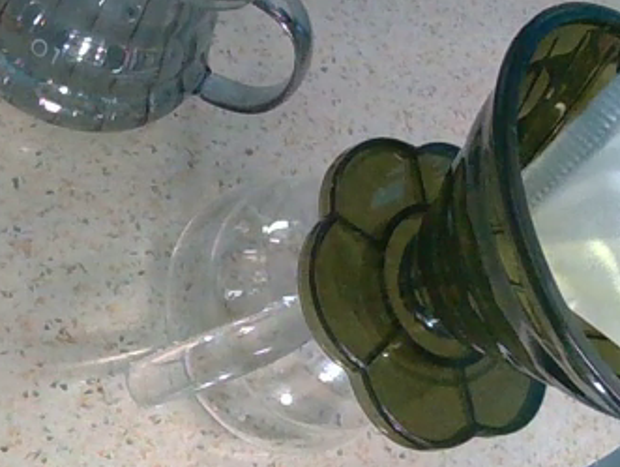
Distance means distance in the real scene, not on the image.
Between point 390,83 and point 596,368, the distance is 274 mm.
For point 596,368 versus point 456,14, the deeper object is point 456,14.
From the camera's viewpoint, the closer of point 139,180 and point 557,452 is point 139,180.
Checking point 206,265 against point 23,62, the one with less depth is point 23,62.
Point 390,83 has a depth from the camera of 391 mm.
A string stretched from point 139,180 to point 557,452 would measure 247 mm.
